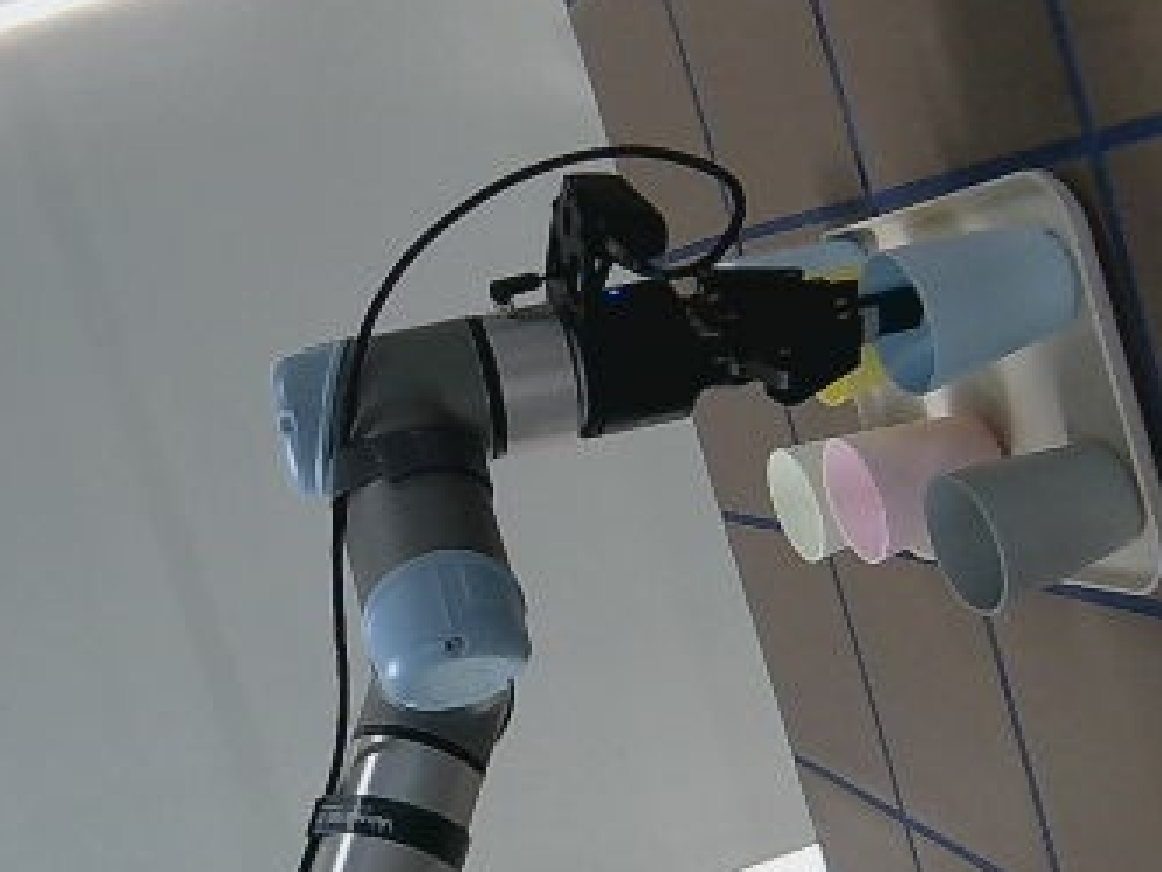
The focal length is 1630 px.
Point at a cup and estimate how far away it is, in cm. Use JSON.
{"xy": [1020, 523], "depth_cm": 79.5}
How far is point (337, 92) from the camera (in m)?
2.621
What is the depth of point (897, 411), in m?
1.048
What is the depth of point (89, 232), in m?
2.612
